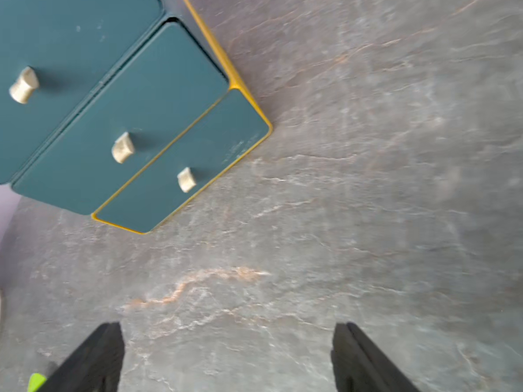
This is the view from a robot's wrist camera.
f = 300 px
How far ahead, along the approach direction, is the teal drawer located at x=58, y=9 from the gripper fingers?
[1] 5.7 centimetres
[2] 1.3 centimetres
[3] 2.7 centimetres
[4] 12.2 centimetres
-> [4] 12.2 centimetres
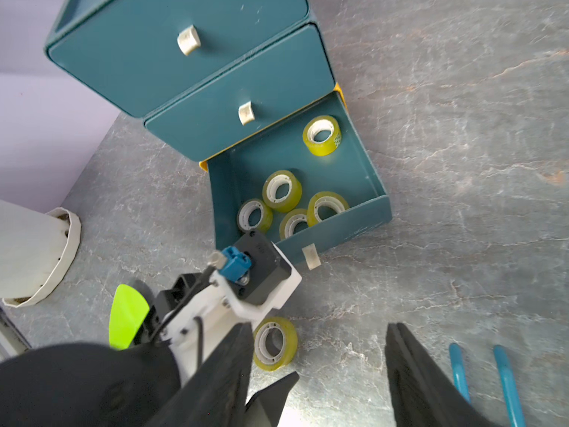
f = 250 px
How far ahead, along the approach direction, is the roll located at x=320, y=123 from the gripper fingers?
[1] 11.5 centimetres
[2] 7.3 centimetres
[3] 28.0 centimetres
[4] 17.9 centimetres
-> [3] 28.0 centimetres
